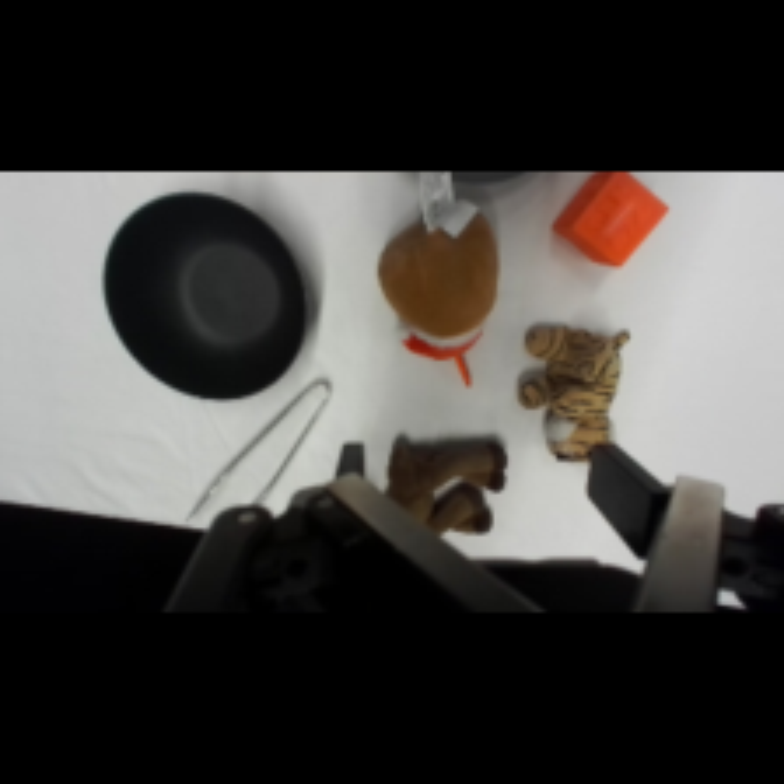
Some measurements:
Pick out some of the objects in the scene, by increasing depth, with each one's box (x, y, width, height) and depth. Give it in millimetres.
1. brown plush toy with red scarf: [378, 210, 122, 175], 330 mm
2. orange cube: [553, 172, 115, 94], 334 mm
3. tiger plush toy: [518, 326, 112, 136], 383 mm
4. black bowl: [105, 196, 203, 203], 417 mm
5. brown plush toy: [388, 441, 120, 95], 434 mm

